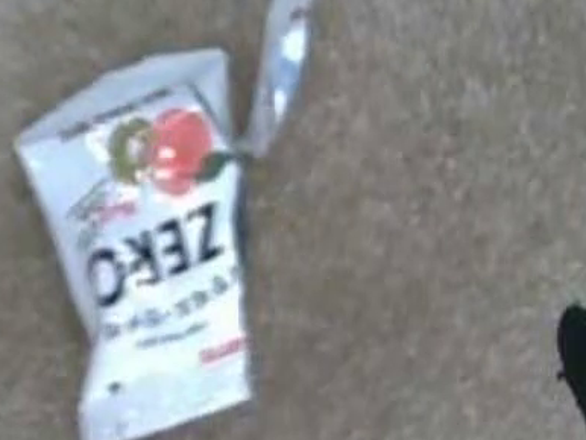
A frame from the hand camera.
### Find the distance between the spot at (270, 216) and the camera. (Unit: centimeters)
Maybe 24.0 centimeters.

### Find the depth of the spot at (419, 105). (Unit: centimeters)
24.9 centimeters or so.

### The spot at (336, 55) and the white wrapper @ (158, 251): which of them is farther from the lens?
The spot at (336, 55) is further.

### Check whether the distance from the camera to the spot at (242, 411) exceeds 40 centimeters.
No.

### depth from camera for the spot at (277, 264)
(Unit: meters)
It's about 0.238 meters away.

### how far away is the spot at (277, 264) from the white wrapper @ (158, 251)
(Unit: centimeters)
It's about 4.2 centimeters.

